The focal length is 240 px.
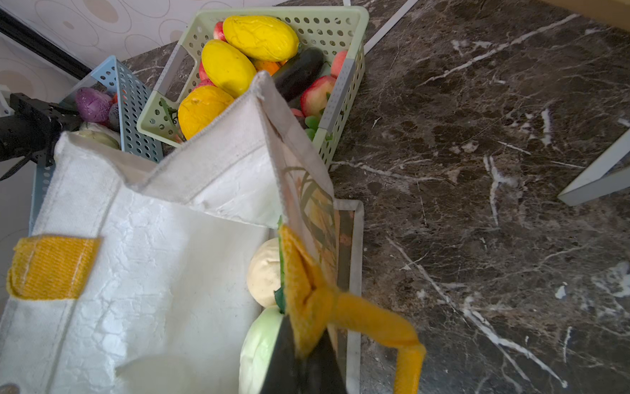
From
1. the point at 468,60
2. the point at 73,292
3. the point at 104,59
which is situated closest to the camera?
the point at 73,292

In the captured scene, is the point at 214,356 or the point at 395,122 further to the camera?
the point at 395,122

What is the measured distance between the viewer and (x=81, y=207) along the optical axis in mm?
150

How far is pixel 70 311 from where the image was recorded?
0.164 m

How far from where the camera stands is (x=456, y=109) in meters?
0.291

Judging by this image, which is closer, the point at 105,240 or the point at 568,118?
the point at 105,240

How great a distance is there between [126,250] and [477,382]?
314 millimetres

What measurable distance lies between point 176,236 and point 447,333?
0.264 metres

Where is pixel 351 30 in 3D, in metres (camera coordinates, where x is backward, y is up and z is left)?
(-0.295, 0.195, -0.045)

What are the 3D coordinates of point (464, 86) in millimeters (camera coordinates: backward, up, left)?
(-294, 126, -180)

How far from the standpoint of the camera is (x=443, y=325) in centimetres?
24.3

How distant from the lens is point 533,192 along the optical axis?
0.813 feet

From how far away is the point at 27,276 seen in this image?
0.148 m

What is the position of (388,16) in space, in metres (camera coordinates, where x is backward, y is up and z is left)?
(-0.354, 0.252, -0.109)

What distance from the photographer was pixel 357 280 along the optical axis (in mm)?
275

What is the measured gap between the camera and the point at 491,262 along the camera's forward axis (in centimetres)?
24.4

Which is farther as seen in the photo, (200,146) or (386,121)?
(386,121)

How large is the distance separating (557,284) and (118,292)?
371mm

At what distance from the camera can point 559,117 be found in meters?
0.257

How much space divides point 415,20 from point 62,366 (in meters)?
0.507

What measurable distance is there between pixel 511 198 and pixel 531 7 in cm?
22.8

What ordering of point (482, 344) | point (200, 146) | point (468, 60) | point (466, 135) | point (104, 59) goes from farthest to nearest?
point (104, 59) → point (468, 60) → point (466, 135) → point (482, 344) → point (200, 146)

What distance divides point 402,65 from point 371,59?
45mm
